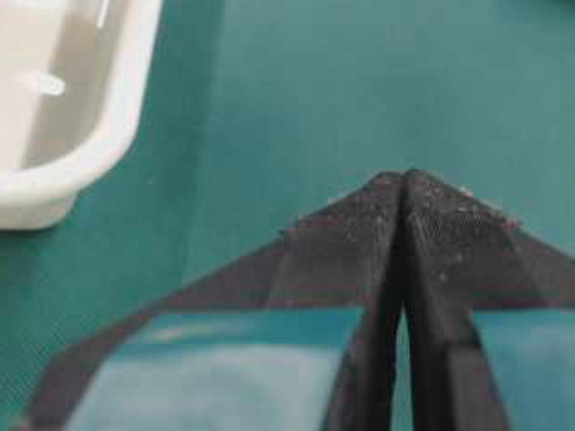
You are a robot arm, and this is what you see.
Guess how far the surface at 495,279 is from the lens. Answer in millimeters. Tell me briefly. Maybe 108 mm.
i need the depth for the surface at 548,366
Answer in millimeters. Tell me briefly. Depth: 87 mm.
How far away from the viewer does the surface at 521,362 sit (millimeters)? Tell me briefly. That's 88 mm.
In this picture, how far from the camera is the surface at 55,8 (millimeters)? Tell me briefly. I'd estimate 422 mm.
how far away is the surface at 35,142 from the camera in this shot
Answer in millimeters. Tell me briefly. That's 375 mm.
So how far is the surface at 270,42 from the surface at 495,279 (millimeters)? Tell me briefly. About 310 mm.
